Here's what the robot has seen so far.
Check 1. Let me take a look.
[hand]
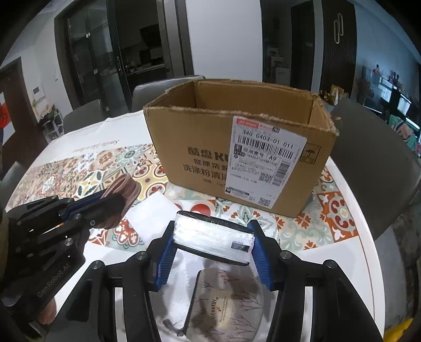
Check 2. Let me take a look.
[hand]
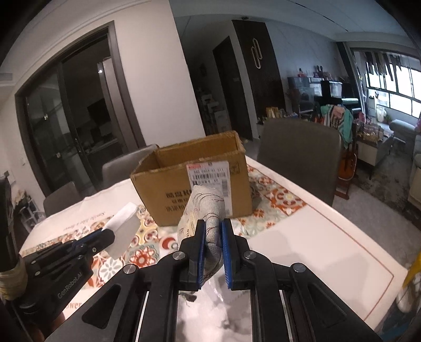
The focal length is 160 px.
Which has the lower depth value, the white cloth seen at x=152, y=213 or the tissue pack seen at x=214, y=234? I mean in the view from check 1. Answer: The tissue pack
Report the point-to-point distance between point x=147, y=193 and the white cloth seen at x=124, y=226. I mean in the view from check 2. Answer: 152 millimeters
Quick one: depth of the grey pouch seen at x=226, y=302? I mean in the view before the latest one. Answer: 140 millimeters
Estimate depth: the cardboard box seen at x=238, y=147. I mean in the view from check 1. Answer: 170 millimeters
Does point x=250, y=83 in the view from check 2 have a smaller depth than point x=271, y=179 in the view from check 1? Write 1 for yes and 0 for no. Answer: 0
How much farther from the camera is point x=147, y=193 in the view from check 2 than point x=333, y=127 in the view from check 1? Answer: 197 millimeters
